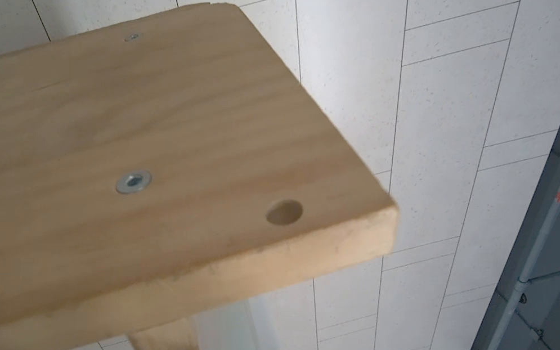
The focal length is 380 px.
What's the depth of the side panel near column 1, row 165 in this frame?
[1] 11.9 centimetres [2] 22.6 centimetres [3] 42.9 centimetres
1
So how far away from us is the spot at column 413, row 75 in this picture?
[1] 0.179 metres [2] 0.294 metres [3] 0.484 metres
3
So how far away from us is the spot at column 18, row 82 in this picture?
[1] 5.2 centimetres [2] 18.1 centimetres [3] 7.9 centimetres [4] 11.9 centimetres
2
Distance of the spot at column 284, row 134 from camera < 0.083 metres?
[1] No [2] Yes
1
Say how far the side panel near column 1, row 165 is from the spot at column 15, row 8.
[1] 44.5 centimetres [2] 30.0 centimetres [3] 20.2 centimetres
2
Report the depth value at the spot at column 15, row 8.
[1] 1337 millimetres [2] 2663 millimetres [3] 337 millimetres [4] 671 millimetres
3
